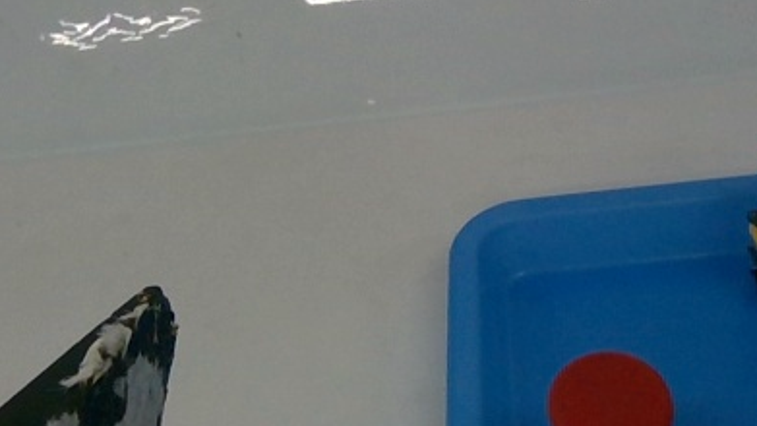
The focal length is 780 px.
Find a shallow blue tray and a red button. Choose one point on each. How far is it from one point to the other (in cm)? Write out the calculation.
Shallow blue tray: pixel (639, 270), depth ≈ 37.5 cm
Red button: pixel (610, 401), depth ≈ 23.7 cm
Offset in the image plane ≈ 4.9 cm
Depth offset = 37.5 - 23.7 = 13.8 cm
Distance = sqrt(offset in the image plane^2 + depth offset^2) = sqrt(4.9^2 + 13.8^2) = 14.6 cm
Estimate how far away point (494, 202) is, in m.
0.444
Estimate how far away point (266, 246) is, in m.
0.445
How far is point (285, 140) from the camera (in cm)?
53.8
